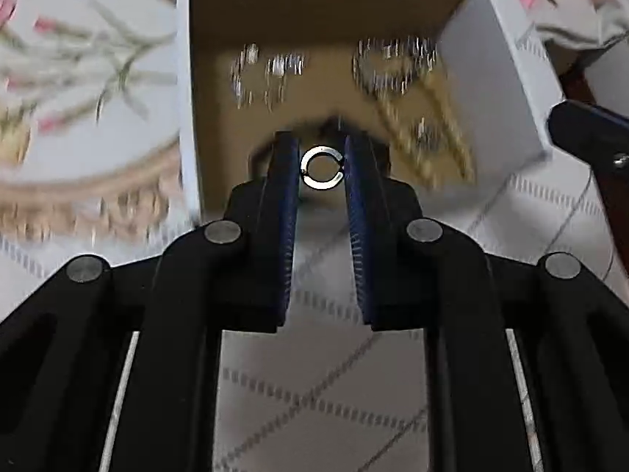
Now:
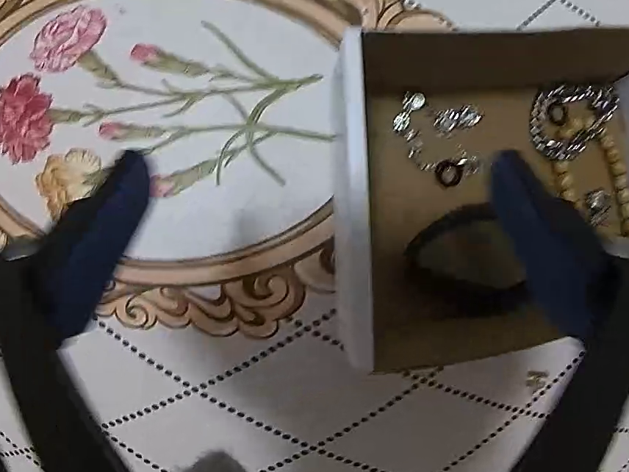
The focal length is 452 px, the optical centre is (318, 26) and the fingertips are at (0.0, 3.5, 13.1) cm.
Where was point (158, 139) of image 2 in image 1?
[53, 90]
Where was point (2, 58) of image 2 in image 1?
out of view
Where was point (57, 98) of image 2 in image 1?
out of view
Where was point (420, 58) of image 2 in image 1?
[240, 4]
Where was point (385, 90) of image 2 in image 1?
[224, 42]
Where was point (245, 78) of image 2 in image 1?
[119, 41]
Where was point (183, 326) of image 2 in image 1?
[71, 237]
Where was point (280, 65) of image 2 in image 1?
[146, 31]
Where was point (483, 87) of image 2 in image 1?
[309, 40]
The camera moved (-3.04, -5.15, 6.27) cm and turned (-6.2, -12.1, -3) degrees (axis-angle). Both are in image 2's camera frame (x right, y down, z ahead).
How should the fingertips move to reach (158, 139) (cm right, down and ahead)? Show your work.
In image 1: (53, 90)
Lens distortion: large, but it has little effect on this depth
Corrected for the turn = (53, 90) rotated by (6.2, 12.1, 3) degrees = (169, 27)
Parallax in y = 27 - 139 = -112 px
Pixels from centre = 27 - 26 = 1 px
Depth = (focal length * move down - pixels from centre * move ahead) / parallax = (452 * (-5.15) - 1 * 6.27) / (-112) = (-2327.8 - 6.27) / (-112) = -2334.07 / (-112) = 20.8 cm
Right of the camera ≈ -7.9 cm
Down from the camera ≈ 5.6 cm
From the fingertips = (right, down, depth) - fingertips = (-7.9, 5.6, 20.8) - (0.0, 3.5, 13.1) = (-7.9, 2.1, 7.7) cm
Would closing now pinch that exact spot? no
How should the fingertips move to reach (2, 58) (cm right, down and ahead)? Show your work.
In image 1: out of view, so can't triangulate
Depth by eye ≈ 21.4 cm
Right of the camera ≈ -18.3 cm
Down from the camera ≈ 1.9 cm
From the fingertips = (right, down, depth) - fingertips = (-18.3, 1.9, 21.4) - (0.0, 3.5, 13.1) = (-18.3, -1.6, 8.3) cm
Would closing now pinch that exact spot? no
